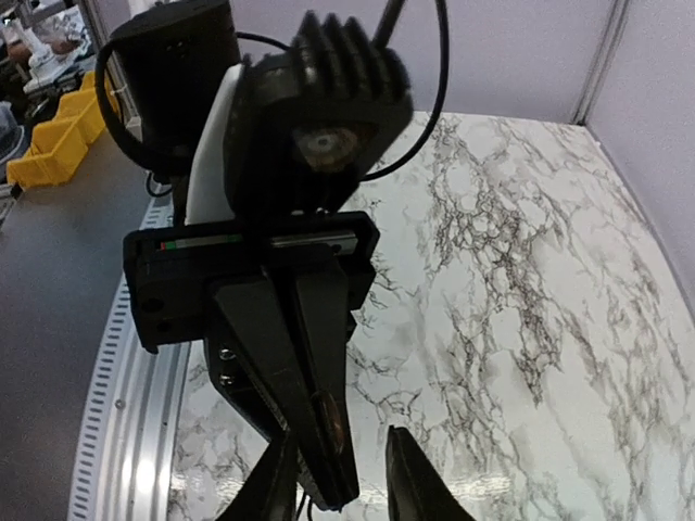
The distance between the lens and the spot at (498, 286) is 0.436 m.
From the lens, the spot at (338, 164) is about 0.086 m away.
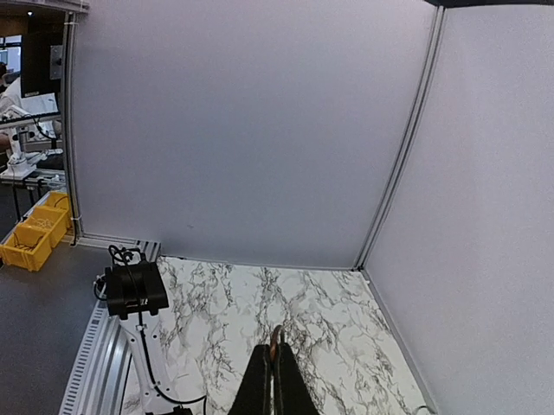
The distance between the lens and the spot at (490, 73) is 0.528 m.
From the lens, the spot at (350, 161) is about 0.898 m away.
